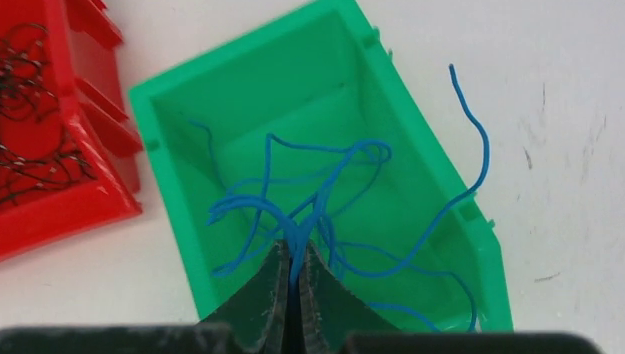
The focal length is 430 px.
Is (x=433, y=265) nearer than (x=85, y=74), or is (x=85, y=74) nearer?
(x=433, y=265)

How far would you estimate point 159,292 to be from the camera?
0.26 m

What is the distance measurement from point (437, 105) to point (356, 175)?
0.224 feet

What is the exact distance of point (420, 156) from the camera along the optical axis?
0.600 feet

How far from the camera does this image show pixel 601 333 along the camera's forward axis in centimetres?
22.0

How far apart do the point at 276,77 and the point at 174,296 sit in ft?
0.47

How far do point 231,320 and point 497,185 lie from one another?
0.21m

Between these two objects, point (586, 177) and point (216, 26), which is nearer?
point (586, 177)

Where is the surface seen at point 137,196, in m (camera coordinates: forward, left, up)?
(0.281, 0.116, -0.013)

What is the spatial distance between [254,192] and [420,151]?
0.12 meters

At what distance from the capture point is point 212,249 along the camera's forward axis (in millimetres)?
195

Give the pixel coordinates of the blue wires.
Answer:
(324, 195)

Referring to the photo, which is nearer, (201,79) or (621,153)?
(201,79)

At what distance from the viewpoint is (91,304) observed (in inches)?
10.31

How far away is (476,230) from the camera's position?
6.64 inches

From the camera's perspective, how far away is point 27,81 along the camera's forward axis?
30.0cm

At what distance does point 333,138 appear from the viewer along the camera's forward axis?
271 millimetres

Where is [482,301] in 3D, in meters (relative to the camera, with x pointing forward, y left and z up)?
(0.182, -0.072, -0.053)
